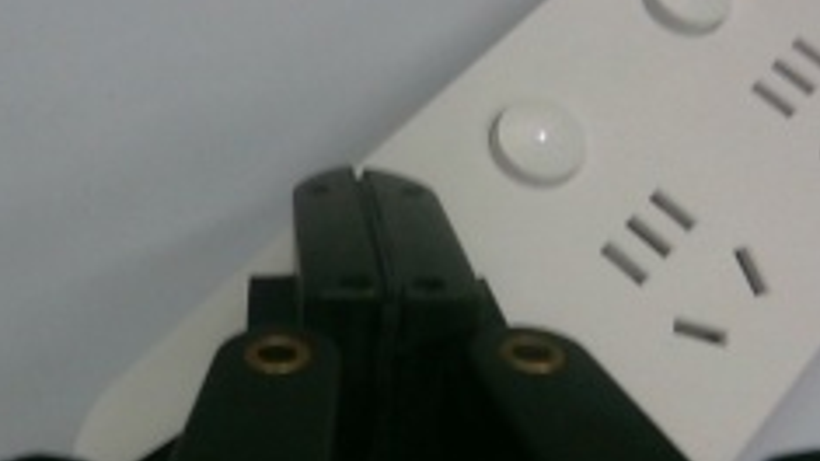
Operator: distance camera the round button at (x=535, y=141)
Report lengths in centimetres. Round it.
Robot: It's roughly 12 centimetres from the lens.
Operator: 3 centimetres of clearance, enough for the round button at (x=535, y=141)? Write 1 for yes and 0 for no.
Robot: 1
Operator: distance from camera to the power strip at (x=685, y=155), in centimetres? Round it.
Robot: Roughly 12 centimetres.
